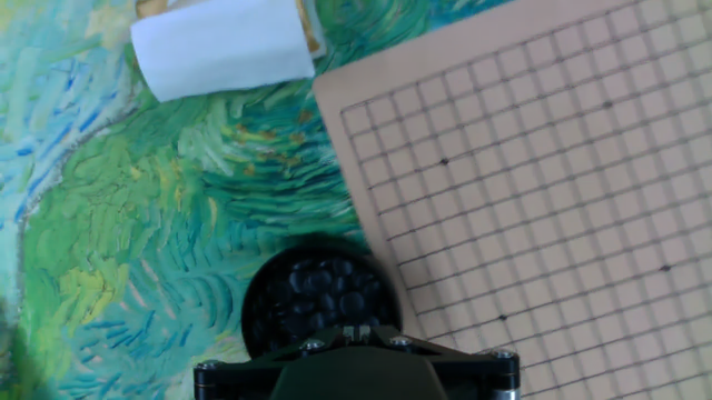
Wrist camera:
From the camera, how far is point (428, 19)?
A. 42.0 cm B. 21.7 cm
A. 42.0 cm
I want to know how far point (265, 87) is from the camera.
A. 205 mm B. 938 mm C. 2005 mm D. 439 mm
D. 439 mm
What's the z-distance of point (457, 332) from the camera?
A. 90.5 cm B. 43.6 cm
B. 43.6 cm
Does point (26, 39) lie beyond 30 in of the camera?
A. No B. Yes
A. No
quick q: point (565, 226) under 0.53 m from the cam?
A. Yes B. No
A. Yes
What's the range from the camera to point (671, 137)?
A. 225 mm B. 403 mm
B. 403 mm
